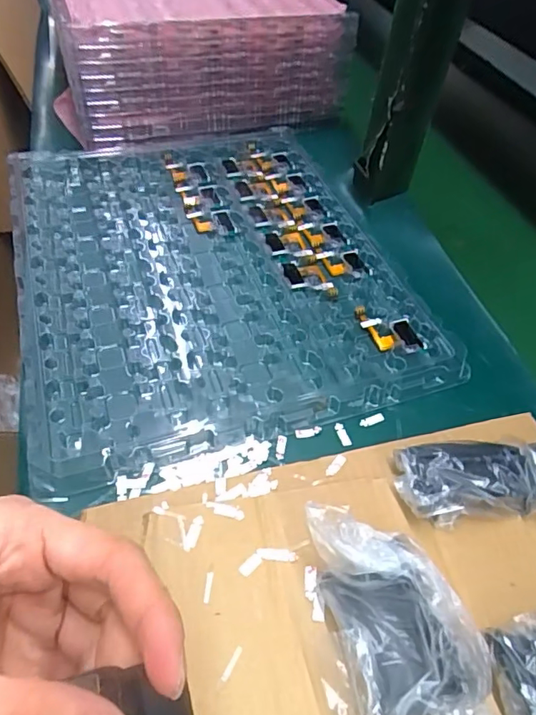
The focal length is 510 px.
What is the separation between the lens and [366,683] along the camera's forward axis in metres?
0.209

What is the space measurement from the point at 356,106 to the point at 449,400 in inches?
16.29

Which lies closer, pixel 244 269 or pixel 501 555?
pixel 501 555

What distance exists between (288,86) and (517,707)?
0.594 meters

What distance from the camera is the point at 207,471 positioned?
0.314 m

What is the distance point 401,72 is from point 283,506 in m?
0.360

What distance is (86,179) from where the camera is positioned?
0.511 metres

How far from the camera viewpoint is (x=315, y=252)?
1.510 ft

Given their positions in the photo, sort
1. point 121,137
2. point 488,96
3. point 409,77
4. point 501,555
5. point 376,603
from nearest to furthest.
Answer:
point 376,603, point 501,555, point 409,77, point 121,137, point 488,96

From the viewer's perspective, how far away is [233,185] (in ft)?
1.694

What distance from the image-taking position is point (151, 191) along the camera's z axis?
50.3 centimetres

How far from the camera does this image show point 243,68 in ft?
1.805

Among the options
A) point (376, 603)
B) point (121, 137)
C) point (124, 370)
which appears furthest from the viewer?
point (121, 137)

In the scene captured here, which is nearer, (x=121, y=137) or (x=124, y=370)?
(x=124, y=370)

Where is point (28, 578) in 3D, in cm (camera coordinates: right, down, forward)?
(-7.9, 7.3, 16.8)

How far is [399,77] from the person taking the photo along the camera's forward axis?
42.8cm

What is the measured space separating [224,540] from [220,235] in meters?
0.285

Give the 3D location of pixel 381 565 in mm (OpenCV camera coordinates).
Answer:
(53, 97, 234)

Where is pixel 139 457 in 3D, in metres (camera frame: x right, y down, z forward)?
(-0.079, 0.061, 0.313)

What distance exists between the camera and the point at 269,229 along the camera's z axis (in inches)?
18.68

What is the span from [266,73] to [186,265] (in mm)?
278

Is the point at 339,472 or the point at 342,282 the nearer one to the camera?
the point at 339,472

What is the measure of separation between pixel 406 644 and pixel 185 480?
0.491 feet
